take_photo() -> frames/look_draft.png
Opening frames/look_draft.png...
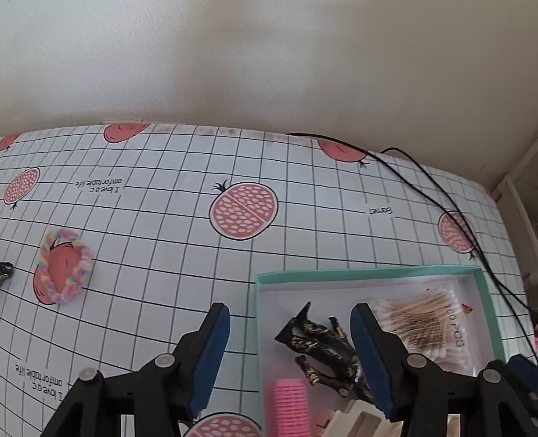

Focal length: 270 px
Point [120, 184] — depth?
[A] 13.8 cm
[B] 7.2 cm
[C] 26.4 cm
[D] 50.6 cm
C
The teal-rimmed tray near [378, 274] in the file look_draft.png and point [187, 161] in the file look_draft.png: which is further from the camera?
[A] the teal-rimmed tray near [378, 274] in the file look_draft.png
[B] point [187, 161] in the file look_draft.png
B
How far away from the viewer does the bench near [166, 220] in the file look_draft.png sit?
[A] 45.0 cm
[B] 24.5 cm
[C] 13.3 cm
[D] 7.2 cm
B
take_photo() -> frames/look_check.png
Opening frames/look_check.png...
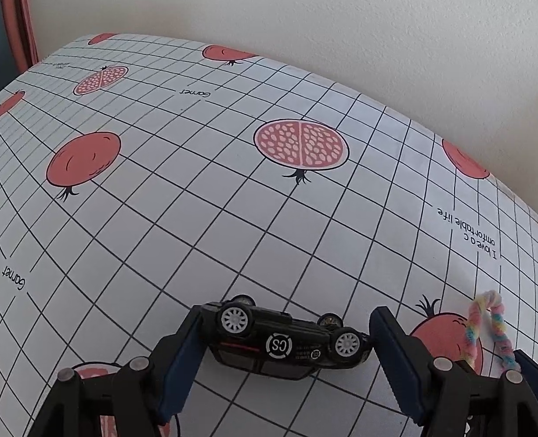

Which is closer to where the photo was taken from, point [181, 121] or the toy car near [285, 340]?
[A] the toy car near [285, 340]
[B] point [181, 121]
A
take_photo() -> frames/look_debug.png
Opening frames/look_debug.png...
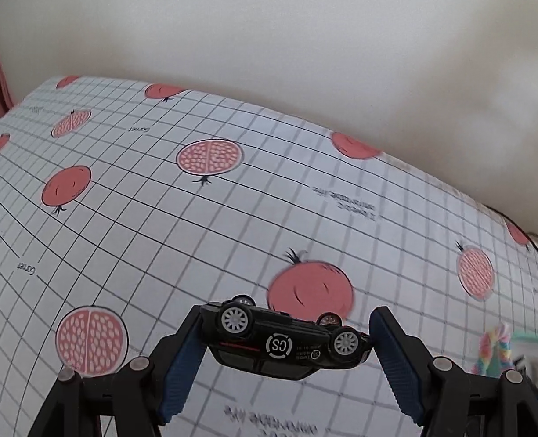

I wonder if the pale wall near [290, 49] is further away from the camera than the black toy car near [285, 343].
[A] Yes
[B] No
A
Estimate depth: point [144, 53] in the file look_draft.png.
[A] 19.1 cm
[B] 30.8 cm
B
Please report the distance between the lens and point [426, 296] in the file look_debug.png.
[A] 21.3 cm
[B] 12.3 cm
A
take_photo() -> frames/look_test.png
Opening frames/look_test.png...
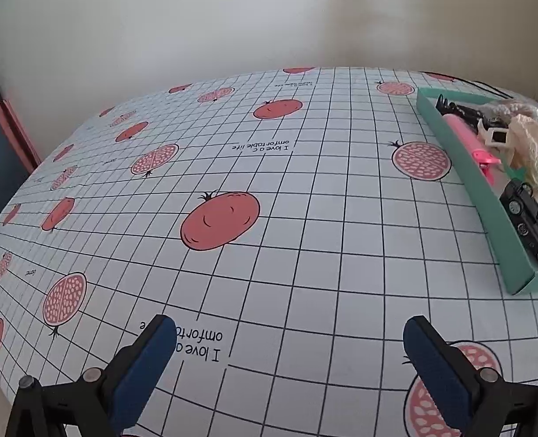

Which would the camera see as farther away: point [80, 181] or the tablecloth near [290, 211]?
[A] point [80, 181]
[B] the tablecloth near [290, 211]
A
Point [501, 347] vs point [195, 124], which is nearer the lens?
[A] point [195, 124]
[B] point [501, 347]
B
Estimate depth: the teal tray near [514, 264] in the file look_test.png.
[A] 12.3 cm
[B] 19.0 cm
A
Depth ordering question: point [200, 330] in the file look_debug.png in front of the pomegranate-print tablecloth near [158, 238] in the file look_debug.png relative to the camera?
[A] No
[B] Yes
B
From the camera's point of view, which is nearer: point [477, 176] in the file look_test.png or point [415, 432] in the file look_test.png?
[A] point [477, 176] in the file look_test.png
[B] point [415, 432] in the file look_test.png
B
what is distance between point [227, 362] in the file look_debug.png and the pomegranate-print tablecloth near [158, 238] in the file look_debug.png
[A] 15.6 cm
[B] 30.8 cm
A
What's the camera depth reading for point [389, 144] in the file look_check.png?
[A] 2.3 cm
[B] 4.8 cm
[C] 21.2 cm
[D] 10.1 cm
C
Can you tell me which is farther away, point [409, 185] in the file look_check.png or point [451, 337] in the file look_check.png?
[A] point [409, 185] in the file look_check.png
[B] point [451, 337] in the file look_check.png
A
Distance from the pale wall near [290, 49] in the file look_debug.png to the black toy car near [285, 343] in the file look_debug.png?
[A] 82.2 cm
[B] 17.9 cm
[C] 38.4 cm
C
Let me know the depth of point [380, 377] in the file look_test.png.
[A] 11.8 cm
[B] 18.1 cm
A
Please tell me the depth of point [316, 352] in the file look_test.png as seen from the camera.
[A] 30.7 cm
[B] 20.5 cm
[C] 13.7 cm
C
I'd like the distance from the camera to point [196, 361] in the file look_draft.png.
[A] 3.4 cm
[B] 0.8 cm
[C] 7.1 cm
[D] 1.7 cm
C
